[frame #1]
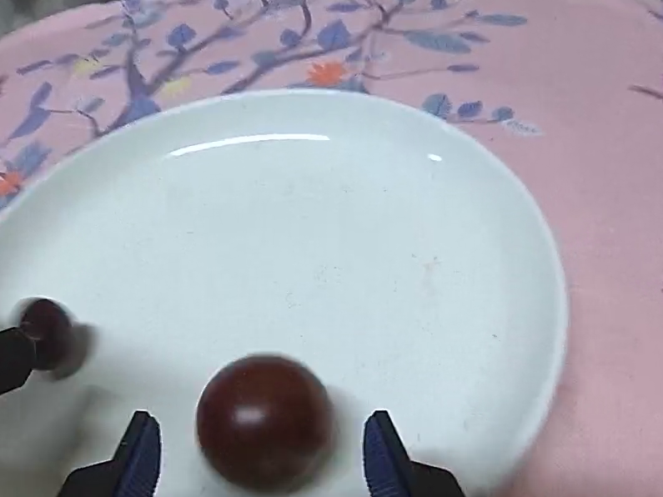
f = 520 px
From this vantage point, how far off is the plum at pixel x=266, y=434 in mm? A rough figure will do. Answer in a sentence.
That's 137 millimeters.

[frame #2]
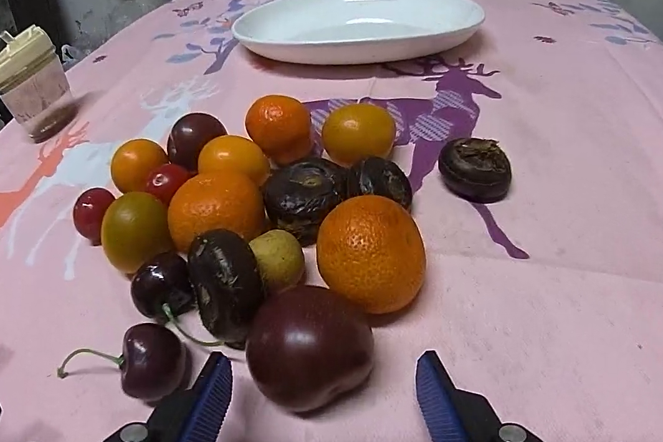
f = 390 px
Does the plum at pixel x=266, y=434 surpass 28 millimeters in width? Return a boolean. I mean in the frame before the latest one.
True

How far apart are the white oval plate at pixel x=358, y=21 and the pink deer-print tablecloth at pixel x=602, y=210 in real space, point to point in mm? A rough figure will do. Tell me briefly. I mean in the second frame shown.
About 339 millimeters apart.

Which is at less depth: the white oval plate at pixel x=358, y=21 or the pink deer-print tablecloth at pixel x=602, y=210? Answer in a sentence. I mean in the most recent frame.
It looks like the pink deer-print tablecloth is nearer.

